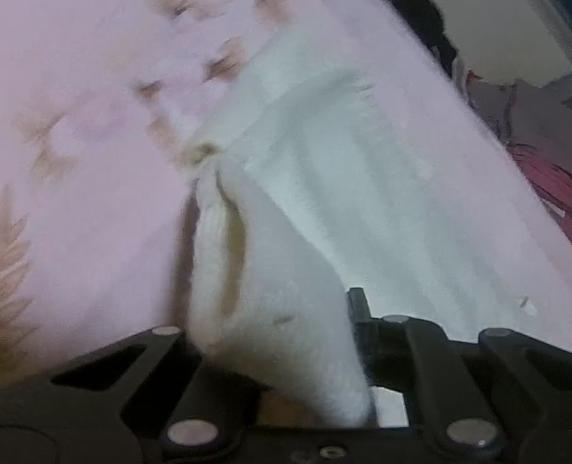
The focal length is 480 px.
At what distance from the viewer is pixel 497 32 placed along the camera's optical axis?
1.656 metres

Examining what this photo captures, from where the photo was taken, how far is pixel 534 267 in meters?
0.426

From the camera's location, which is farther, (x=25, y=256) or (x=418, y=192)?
(x=418, y=192)

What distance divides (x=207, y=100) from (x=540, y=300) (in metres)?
0.365

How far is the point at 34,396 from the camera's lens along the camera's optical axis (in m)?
0.068

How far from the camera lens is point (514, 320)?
1.099 ft

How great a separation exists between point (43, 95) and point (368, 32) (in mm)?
297

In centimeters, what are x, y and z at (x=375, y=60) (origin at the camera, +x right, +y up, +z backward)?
(6.9, 13.6, -35.3)

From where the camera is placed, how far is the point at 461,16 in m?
1.660

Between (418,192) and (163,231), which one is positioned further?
(418,192)

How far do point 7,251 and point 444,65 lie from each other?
1.315 m

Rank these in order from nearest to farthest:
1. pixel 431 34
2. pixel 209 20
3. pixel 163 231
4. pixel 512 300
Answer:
pixel 163 231, pixel 209 20, pixel 512 300, pixel 431 34

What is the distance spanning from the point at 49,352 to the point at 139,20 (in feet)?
0.508

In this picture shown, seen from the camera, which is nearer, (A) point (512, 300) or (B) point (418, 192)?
(B) point (418, 192)

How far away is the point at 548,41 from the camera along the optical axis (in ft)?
5.263

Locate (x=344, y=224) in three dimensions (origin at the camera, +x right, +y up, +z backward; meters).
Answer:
(0.029, 0.004, -0.233)

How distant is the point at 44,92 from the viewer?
150mm

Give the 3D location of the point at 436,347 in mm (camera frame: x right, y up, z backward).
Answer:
(30, -24, -93)

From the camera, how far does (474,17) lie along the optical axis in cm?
164.7

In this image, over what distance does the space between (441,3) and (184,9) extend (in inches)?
69.33

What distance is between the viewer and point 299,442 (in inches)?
2.49

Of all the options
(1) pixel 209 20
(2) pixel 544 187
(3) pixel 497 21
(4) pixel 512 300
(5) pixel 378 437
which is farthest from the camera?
(3) pixel 497 21

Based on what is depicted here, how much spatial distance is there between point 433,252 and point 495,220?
0.152 meters
